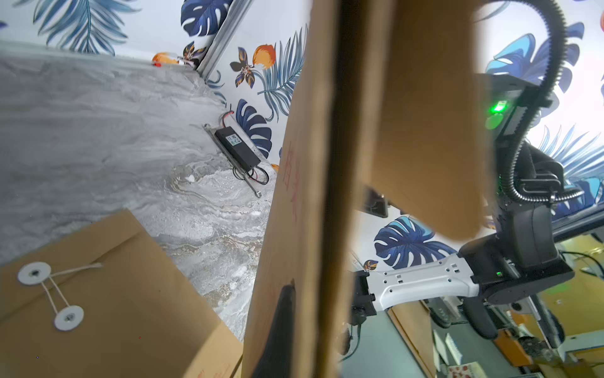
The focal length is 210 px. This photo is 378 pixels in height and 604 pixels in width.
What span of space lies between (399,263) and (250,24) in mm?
910

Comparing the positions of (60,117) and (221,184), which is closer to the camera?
(60,117)

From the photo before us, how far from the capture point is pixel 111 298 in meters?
0.280

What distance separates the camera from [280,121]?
756mm

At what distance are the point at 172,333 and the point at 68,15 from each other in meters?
0.578

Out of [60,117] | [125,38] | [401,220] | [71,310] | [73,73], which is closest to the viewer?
[71,310]

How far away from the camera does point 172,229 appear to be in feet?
1.267

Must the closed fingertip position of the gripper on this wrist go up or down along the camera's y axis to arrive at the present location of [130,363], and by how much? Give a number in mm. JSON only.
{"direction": "down", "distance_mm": 163}

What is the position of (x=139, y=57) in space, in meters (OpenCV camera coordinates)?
(-0.441, -0.316, 0.589)

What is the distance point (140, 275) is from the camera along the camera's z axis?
12.38 inches

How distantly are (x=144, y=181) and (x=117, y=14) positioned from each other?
36.8cm

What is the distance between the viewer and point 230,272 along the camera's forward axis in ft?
1.385

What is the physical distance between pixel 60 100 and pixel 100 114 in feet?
0.171

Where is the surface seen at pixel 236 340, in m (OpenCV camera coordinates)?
(-0.103, 0.255, 0.358)

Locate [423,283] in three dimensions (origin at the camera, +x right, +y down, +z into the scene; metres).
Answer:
(0.247, 0.192, 0.413)

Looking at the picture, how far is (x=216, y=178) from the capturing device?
526 mm

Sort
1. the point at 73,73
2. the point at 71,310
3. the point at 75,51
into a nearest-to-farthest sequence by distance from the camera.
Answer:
1. the point at 71,310
2. the point at 73,73
3. the point at 75,51

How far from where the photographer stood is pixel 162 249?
35.8 cm

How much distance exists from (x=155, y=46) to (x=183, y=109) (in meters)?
0.195

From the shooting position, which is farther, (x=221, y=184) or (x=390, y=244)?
(x=390, y=244)

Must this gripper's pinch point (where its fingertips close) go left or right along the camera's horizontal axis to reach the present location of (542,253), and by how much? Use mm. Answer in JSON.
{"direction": "right", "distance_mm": 346}

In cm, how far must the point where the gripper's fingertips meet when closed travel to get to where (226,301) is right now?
35.5

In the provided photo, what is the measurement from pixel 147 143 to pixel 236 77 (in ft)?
1.426

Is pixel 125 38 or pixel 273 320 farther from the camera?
pixel 125 38

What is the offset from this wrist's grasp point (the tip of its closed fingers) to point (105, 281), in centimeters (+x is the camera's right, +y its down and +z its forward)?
(-25.9, 7.8, 18.9)

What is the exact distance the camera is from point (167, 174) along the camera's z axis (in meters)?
0.436

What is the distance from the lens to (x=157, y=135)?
469 mm
